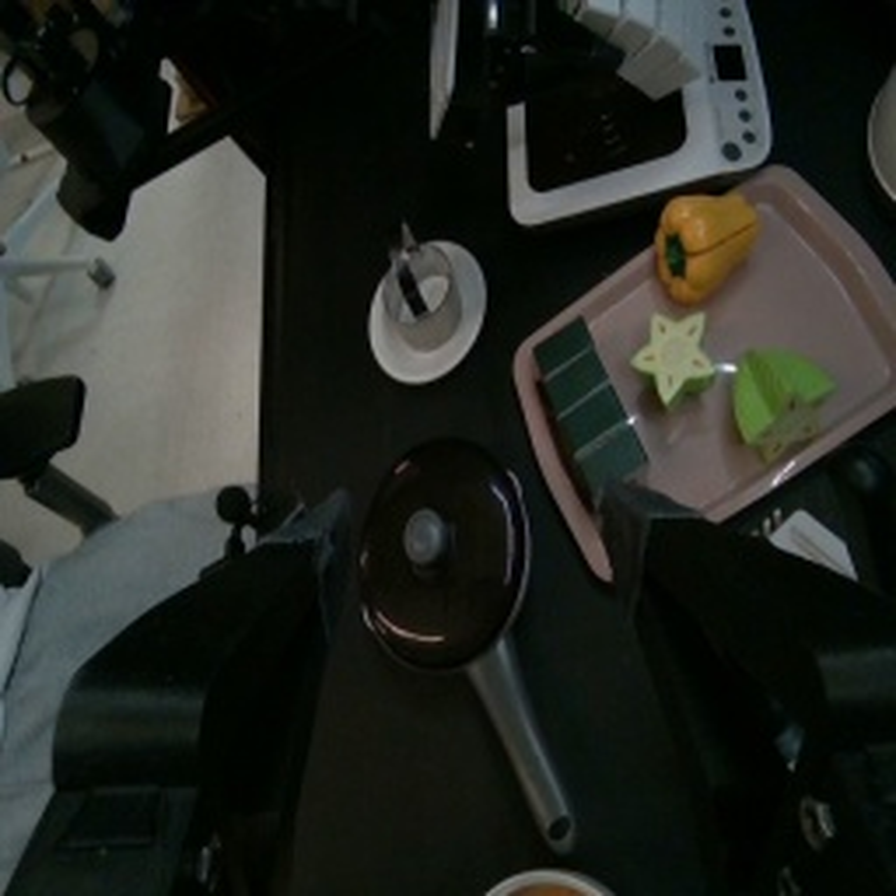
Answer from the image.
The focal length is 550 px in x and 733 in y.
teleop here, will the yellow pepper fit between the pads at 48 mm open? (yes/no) No
